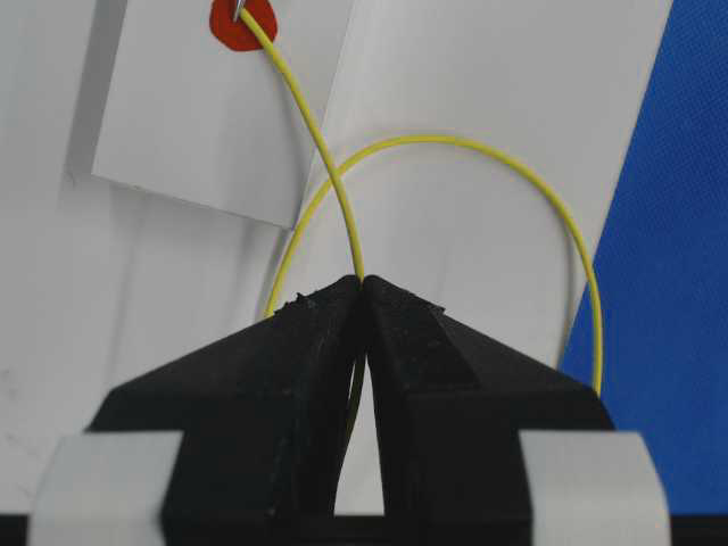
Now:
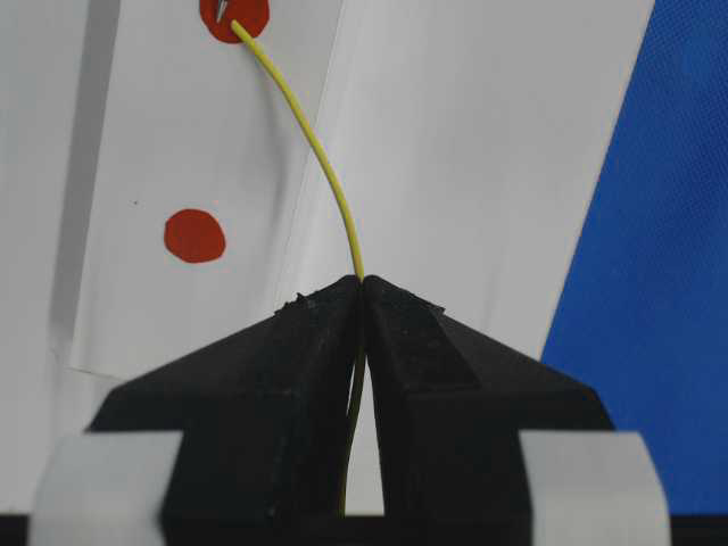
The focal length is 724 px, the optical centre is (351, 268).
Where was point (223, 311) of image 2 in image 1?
[268, 109]
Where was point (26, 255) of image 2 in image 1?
[51, 64]
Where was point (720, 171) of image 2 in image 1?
out of view
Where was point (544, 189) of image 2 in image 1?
[607, 20]
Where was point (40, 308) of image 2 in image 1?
[61, 127]
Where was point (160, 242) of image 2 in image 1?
[205, 23]
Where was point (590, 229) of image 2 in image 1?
[655, 70]
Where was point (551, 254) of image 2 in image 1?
[615, 92]
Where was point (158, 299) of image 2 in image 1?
[197, 91]
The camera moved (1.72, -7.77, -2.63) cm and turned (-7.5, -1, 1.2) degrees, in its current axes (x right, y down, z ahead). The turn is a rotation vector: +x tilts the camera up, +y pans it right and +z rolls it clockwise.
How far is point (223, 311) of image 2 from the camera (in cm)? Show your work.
Same point in image 1: (268, 109)
Lens distortion: small
With the camera's turn undone = (268, 109) rotated by (7.5, 1, -1.2) degrees = (273, 8)
Shift in y = 8 - 311 = -303 px
Pixels from centre = 8 - 268 = -260 px
Depth = (focal length × move down - pixels from centre × move ahead) / shift = (724 × (-7.77) - (-260) × (-2.63)) / (-303) = (-5625.48 - 683.8) / (-303) = -6309.28 / (-303) = 20.8 cm
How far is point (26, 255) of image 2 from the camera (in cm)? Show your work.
Same point in image 1: (51, 64)
Lens distortion: small
With the camera's turn undone = (51, 64) rotated by (7.5, 1, -1.2) degrees = (47, -34)
Shift in y = -34 - 255 = -289 px
Pixels from centre = -34 - 268 = -302 px
Depth = (focal length × move down - pixels from centre × move ahead) / shift = (724 × (-7.77) - (-302) × (-2.63)) / (-289) = (-5625.48 - 794.26) / (-289) = -6419.74 / (-289) = 22.2 cm
